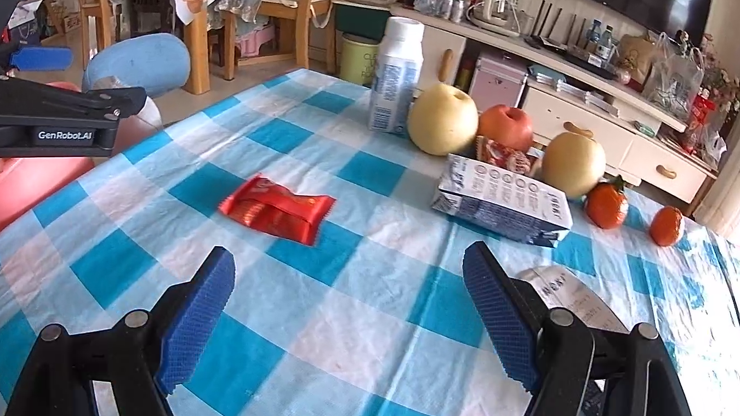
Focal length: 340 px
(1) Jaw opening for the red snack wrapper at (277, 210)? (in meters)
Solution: 0.040m
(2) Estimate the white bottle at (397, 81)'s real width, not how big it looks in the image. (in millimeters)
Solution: 49mm
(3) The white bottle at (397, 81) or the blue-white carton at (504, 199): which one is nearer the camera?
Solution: the blue-white carton
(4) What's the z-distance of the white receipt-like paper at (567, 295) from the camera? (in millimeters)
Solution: 197mm
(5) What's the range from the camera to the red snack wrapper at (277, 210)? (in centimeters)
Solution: 24.6cm
